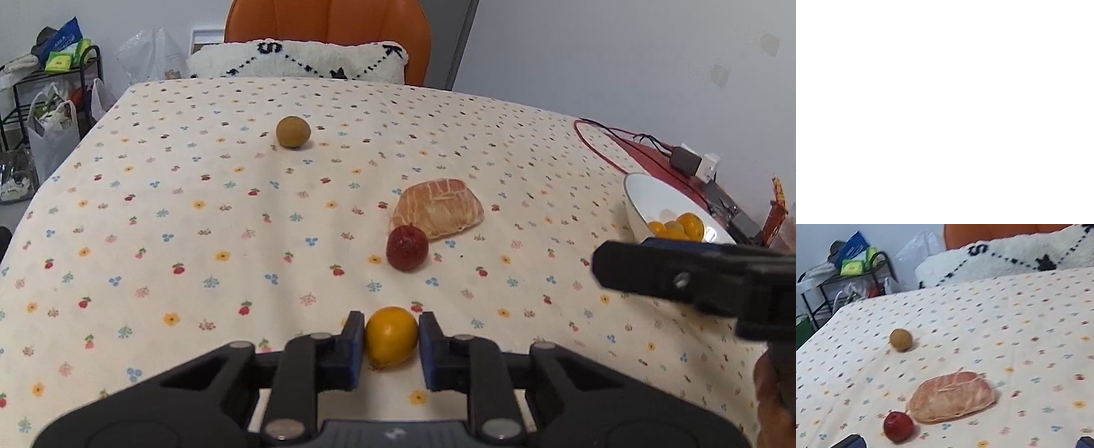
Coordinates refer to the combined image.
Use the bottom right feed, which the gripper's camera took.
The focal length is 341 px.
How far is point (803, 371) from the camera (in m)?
0.410
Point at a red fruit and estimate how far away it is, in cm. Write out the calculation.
Pixel: (898, 425)
Edges: (887, 415), (909, 438)
Span in pixels = √((909 - 887)² + (438 - 415)²) = 32 px
True span ≈ 2.6 cm
Distance from the camera = focal length · true span / span in pixels = 341 · 2.6 / 32 = 27.7 cm
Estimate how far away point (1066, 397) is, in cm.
26.0
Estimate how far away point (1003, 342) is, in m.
0.353
